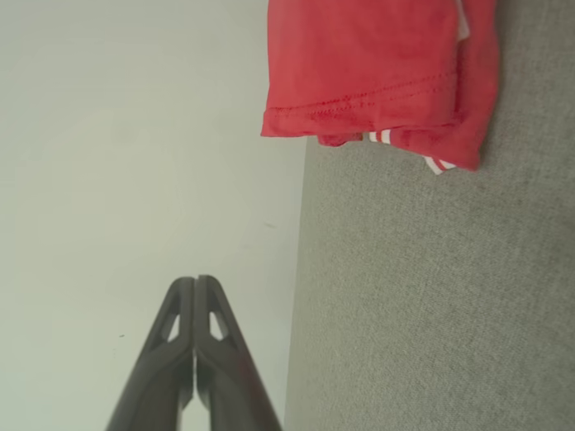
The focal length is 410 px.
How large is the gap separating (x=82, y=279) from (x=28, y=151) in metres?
0.20

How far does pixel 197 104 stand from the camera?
560mm

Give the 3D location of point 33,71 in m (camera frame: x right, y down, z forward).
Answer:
(-0.327, -0.190, 0.506)

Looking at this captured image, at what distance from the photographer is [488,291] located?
0.19 m

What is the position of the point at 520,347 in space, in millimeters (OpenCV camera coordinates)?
(92, 53, 173)

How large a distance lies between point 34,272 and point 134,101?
294mm

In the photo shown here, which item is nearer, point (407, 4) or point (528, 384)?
point (528, 384)

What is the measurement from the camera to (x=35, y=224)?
54.1 centimetres

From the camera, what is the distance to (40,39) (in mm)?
502

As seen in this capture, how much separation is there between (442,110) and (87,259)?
52.9 cm

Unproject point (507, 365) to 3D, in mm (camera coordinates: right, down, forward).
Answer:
(91, 63, 178)

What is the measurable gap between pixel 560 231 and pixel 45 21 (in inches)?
22.82

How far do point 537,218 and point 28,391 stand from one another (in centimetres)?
73.3

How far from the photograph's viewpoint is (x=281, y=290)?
0.65 meters

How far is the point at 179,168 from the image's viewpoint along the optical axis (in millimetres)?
572

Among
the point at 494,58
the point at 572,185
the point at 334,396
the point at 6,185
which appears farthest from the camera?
the point at 6,185

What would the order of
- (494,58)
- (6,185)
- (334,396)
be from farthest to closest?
(6,185) → (334,396) → (494,58)

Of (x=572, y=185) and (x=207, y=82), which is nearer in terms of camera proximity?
(x=572, y=185)

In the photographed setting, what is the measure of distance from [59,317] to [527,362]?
2.019 ft

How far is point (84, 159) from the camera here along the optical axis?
54.1 cm

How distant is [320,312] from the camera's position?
404 mm

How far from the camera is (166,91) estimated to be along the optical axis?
54.8 cm
